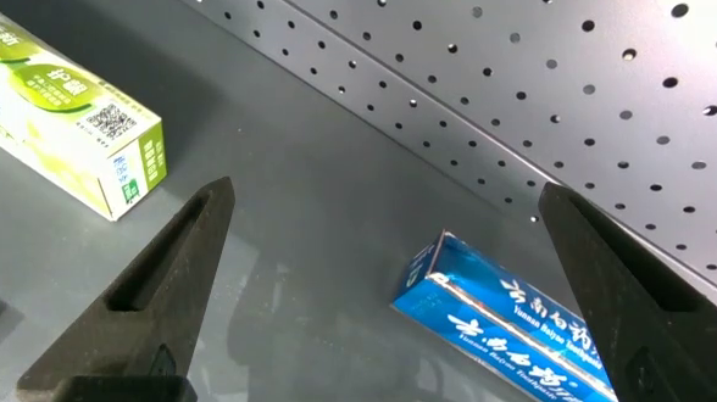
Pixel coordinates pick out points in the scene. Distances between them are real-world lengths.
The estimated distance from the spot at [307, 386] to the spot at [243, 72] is 9 inches.
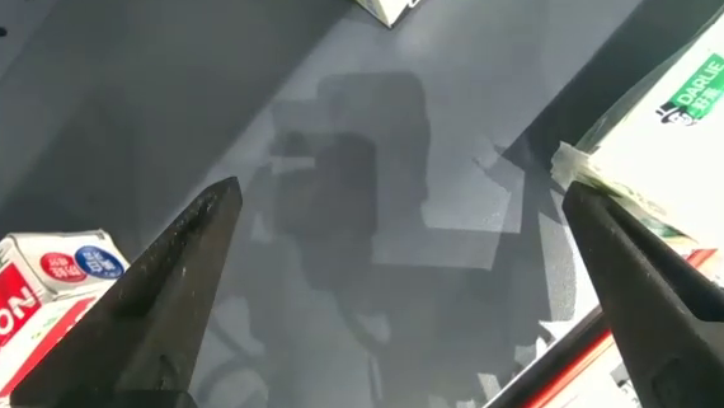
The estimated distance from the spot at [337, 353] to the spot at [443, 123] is 4 inches.
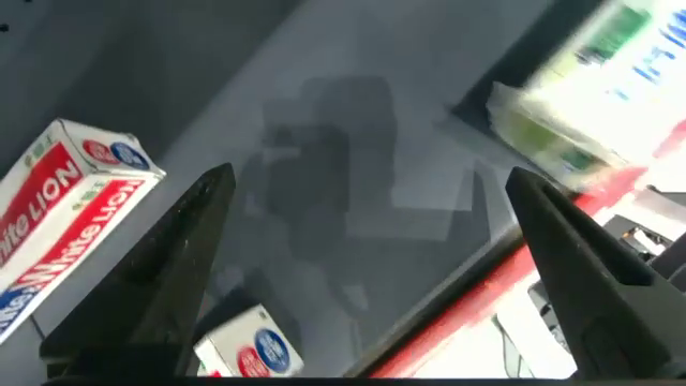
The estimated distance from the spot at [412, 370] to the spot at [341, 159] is 4 inches.
